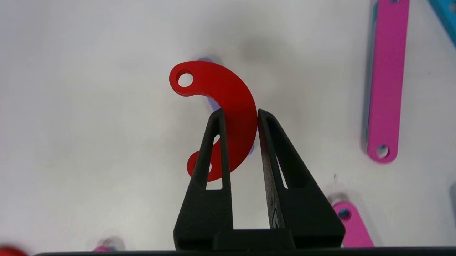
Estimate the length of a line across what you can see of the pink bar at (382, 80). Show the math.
Actual span ≈ 2.1 cm
Edges: (372, 79), (402, 82)
Apparent span = √((402 - 372)² + (82 - 79)²) = 30 px
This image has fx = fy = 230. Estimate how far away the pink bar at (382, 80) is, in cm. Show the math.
Depth = focal length × actual span / apparent span = 230 × 2.1 / 30 = 16.1 cm
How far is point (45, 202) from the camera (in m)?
0.214
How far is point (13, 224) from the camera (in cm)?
21.8
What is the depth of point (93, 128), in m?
0.207
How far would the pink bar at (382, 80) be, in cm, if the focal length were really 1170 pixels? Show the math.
Depth = focal length × actual span / apparent span = 1170 × 2.1 / 30 = 81.9 cm
